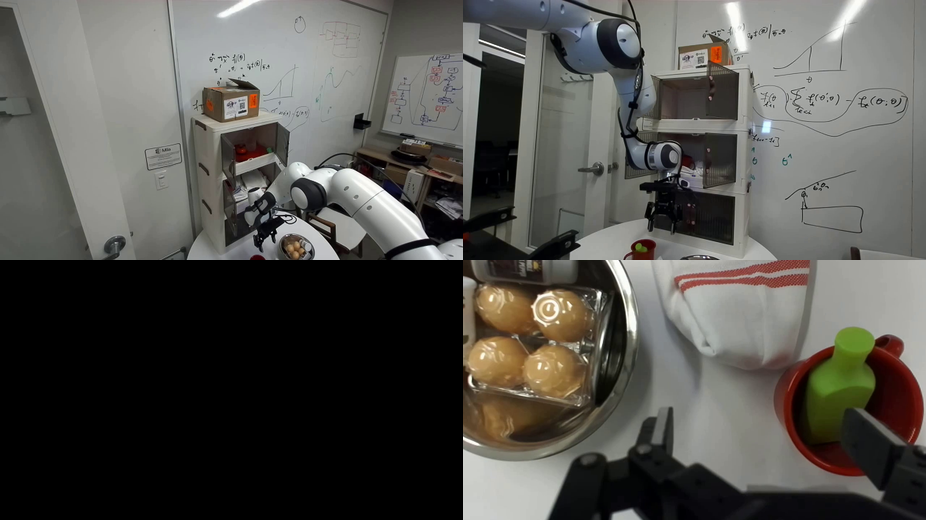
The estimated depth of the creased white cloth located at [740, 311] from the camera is 24.7 cm.
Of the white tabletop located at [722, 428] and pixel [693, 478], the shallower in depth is pixel [693, 478].
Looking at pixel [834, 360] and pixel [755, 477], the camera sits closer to pixel [834, 360].
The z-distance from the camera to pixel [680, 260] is 27.5 cm.
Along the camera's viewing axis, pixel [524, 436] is 25.8 cm out.
